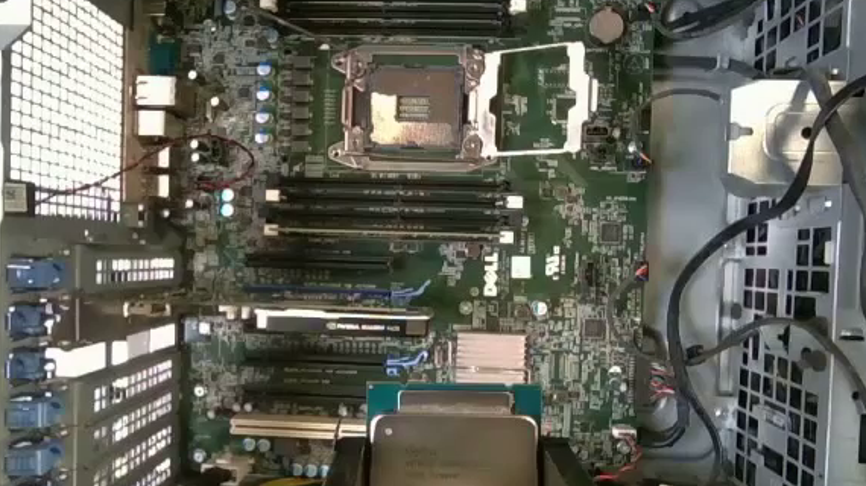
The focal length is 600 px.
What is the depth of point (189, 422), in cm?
38.1
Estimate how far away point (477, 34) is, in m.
0.36
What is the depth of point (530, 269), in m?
0.37
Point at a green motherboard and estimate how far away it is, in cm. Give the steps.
Position in the image: (421, 207)
Edges: (183, 218), (644, 218)
Size in the image = 644 - 183 = 461 px
True size ≈ 28.6 cm
Depth = focal length · true size / size in the image = 600 · 28.6 / 461 = 37.2 cm
